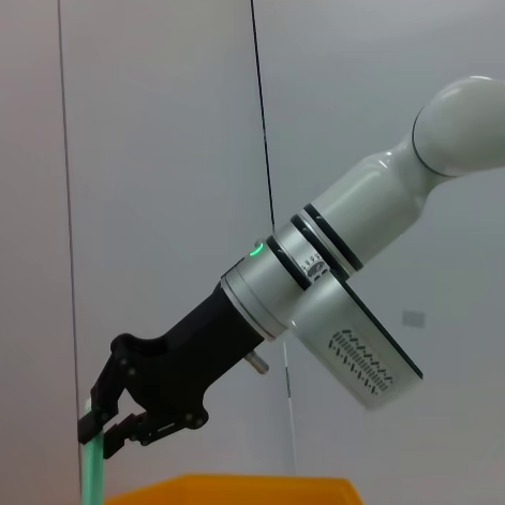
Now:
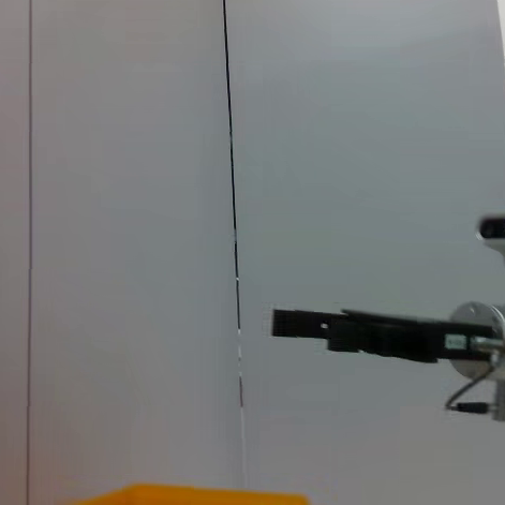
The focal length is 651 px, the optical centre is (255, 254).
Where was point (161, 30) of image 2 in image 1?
[187, 31]
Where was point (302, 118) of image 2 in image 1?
[334, 107]
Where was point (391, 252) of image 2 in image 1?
[431, 234]
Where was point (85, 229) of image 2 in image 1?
[123, 229]
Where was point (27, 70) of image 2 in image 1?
[58, 79]
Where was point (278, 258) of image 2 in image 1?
hidden
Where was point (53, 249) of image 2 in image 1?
[92, 249]
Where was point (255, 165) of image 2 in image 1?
[289, 158]
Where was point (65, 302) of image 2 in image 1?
[108, 300]
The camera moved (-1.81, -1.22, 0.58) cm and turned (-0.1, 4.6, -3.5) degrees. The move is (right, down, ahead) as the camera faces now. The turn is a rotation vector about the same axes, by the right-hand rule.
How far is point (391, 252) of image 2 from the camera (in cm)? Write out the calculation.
In image 1: (431, 234)
Lens distortion: small
With the camera's turn undone = (431, 234) rotated by (0.1, -4.6, 3.5) degrees = (377, 242)
Parallax in x = 377 − 391 = -14 px
Pixels from centre = 377 − 255 = 122 px
Depth = (focal length × move right − pixels from centre × move ahead) ÷ parallax = (651 × (-1.81) − 122 × 0.58) ÷ (-14) = (-1178.31 − 70.76) ÷ (-14) = -1249.07 ÷ (-14) = 89.2 cm
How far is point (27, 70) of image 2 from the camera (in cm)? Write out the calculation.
In image 1: (58, 79)
Lens distortion: small
With the camera's turn undone = (58, 79) rotated by (0.1, -4.6, 3.5) degrees = (11, 59)
Parallax in x = 11 − 27 = -16 px
Pixels from centre = 11 − 255 = -244 px
Depth = (focal length × move right − pixels from centre × move ahead) ÷ parallax = (651 × (-1.81) − (-244) × 0.58) ÷ (-16) = (-1178.31 − (-141.52)) ÷ (-16) = -1036.79 ÷ (-16) = 64.8 cm
